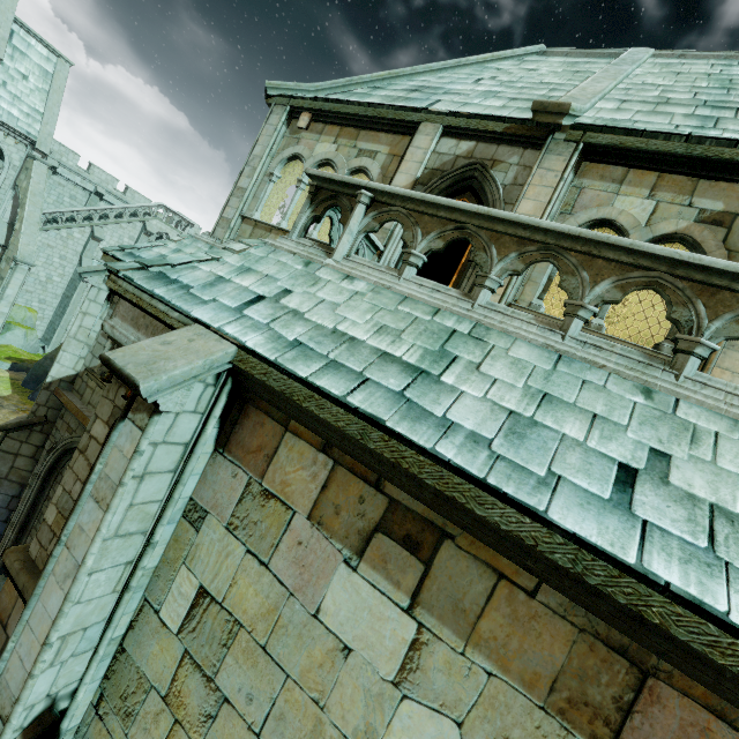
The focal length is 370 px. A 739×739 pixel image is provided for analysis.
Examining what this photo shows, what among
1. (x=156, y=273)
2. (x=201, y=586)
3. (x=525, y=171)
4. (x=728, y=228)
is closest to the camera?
(x=201, y=586)

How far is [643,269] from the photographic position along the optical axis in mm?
3605

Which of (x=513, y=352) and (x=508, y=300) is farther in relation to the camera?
(x=508, y=300)

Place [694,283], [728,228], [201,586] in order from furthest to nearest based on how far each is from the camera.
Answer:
[728,228]
[201,586]
[694,283]

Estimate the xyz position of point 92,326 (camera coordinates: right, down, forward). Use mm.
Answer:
(-6818, -1068, 9109)

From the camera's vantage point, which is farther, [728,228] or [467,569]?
[728,228]

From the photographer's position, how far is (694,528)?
7.80 feet

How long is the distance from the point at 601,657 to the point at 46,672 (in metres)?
4.97

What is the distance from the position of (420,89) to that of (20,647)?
12.5 meters

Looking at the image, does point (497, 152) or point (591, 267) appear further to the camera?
point (497, 152)

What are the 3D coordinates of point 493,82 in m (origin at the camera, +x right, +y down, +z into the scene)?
(3.16, -7.30, 9.41)

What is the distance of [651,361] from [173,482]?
493 centimetres

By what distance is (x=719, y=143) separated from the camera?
536 centimetres

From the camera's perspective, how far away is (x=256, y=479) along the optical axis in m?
3.85

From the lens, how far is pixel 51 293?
92.1ft

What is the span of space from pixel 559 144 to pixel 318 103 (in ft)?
18.7

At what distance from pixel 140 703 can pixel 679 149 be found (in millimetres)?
10020

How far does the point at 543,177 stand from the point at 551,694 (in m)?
6.94

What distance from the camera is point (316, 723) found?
3146mm

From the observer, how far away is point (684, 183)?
5.63m

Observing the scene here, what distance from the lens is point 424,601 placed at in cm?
298

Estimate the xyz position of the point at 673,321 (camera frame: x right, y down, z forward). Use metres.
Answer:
(2.84, -0.45, 3.45)

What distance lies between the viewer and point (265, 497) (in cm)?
377
